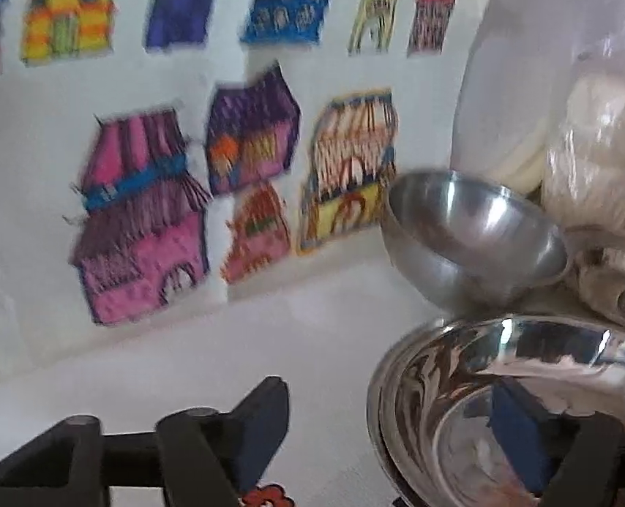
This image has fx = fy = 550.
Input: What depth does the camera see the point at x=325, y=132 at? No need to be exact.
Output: approx. 13 inches
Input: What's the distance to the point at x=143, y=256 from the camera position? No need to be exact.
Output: approx. 11 inches
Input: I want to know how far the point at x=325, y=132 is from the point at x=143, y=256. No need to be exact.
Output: approx. 5 inches
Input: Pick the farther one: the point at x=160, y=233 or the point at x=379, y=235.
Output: the point at x=379, y=235
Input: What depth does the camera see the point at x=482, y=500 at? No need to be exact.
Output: approx. 8 inches
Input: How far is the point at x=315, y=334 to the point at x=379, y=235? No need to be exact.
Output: approx. 4 inches
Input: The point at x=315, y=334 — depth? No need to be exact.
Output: approx. 12 inches
